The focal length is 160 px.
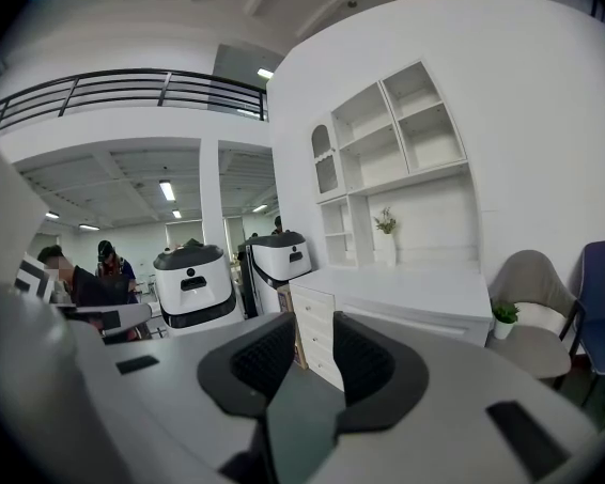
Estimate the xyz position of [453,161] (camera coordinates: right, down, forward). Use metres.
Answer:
(0.677, -0.360, 0.504)

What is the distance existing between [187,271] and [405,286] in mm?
1216

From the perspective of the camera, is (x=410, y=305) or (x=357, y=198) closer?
(x=410, y=305)

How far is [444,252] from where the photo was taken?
0.77m

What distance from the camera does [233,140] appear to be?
1848 mm

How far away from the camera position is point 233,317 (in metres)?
1.10

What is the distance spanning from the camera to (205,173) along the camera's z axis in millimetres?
1661

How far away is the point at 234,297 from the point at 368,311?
984 mm

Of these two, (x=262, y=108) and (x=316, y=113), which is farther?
(x=262, y=108)

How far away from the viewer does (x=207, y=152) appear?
1663mm

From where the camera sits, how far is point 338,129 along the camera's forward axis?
99.6 centimetres

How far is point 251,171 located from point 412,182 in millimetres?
3337

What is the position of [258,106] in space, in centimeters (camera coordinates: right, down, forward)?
(-80.4, -232.2, 224.6)

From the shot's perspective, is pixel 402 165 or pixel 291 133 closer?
pixel 402 165

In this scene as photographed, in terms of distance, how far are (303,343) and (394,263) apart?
84.3 centimetres

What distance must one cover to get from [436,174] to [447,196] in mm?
166

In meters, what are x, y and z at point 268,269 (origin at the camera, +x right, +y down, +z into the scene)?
(-0.290, 0.240, 1.376)

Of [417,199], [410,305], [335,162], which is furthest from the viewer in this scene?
[335,162]

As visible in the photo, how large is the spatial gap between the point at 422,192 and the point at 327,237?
0.74m

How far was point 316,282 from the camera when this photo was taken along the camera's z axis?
0.93 meters

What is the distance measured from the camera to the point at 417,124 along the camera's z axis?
656 millimetres

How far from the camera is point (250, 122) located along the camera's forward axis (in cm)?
198.6

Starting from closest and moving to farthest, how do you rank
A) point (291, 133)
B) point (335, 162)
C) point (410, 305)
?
1. point (410, 305)
2. point (335, 162)
3. point (291, 133)
